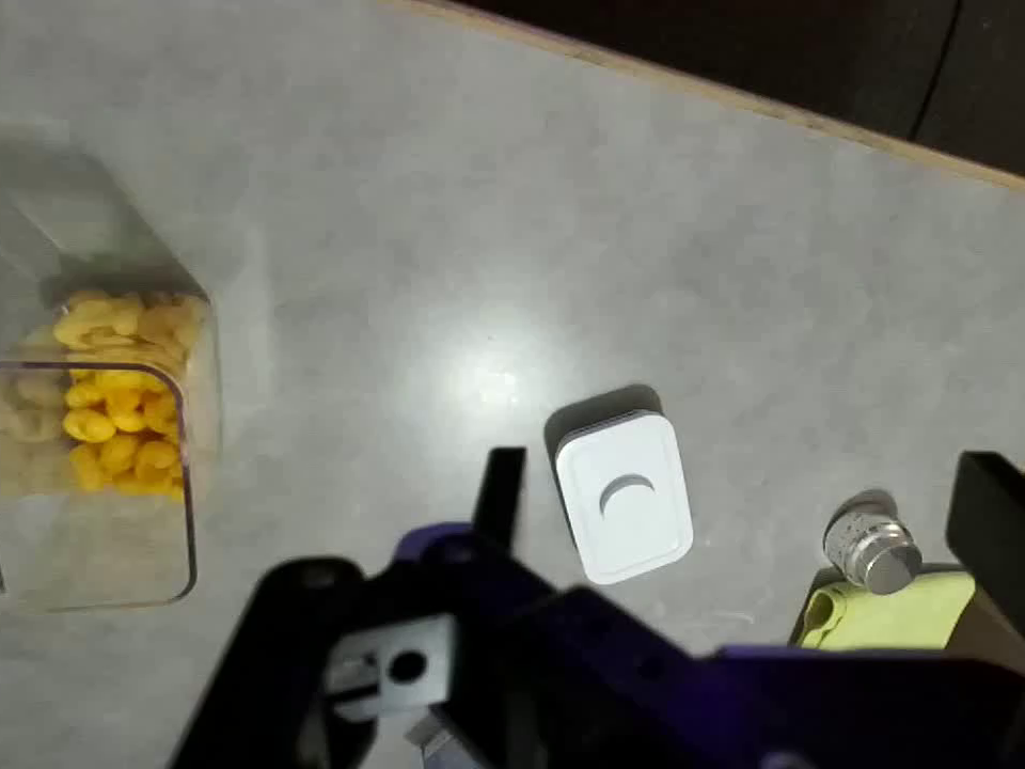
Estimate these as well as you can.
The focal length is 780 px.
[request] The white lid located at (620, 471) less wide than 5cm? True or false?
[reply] false
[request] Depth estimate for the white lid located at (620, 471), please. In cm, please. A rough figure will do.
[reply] about 67cm
